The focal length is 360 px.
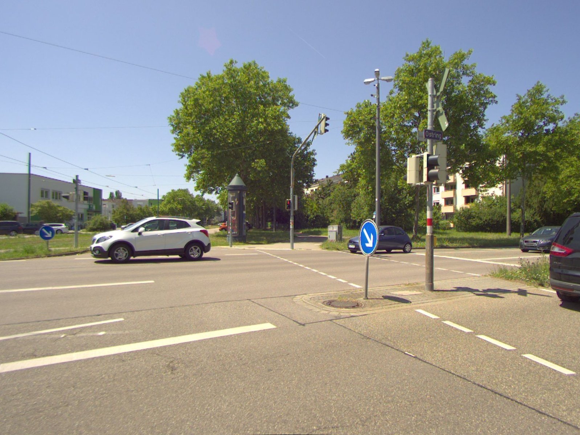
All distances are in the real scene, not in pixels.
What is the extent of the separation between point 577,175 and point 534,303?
38.3 m

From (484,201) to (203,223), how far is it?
5204cm

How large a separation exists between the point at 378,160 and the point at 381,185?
22820mm

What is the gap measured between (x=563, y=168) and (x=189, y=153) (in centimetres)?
3787

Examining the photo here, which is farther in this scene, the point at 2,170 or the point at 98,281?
the point at 2,170

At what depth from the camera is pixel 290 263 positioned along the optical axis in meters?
11.5

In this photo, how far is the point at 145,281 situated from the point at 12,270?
4.28 m

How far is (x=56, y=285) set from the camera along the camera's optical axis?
744 centimetres

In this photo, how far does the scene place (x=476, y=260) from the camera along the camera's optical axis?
1209 cm

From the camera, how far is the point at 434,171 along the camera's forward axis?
743 centimetres

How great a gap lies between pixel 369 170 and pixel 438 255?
1270 cm

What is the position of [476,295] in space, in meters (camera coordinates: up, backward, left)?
(-1.38, -6.53, -3.43)

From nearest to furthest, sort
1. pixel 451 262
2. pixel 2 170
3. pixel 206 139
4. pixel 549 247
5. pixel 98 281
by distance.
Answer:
pixel 549 247, pixel 98 281, pixel 451 262, pixel 206 139, pixel 2 170

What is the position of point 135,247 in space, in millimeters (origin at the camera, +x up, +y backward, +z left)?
(-1047, -12807, 5531)

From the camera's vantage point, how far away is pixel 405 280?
8131mm

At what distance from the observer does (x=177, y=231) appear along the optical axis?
13.4 metres

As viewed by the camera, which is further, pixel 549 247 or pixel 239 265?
pixel 239 265

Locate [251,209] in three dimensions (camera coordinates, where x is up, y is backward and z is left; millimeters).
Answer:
(1591, -74789, 8017)

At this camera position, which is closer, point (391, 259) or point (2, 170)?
point (391, 259)

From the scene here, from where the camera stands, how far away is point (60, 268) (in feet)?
33.0

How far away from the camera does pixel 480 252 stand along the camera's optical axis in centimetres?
1530

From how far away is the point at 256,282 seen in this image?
8025 mm

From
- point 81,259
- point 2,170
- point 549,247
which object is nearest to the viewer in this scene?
point 549,247
